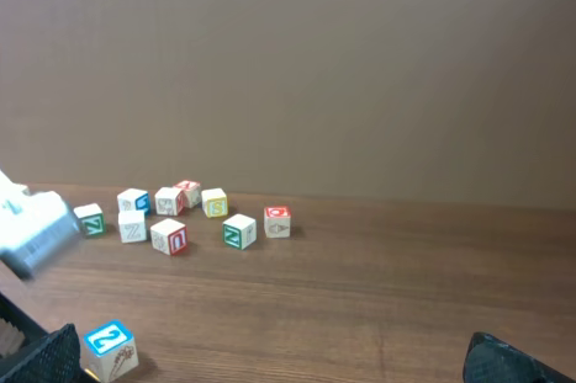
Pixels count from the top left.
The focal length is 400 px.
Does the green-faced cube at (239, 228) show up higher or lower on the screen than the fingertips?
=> The green-faced cube at (239, 228) is higher in the photo.
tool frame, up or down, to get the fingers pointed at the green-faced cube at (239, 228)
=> It's down in the gripper's frame.
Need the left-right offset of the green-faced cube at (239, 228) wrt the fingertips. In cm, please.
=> Probably 4.1 cm to the left.
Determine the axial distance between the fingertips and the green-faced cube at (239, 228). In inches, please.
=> 13.9 in forward.
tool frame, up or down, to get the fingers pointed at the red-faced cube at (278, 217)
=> You'd move down.
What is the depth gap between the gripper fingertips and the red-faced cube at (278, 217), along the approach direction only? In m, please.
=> Looks like 0.381 m.
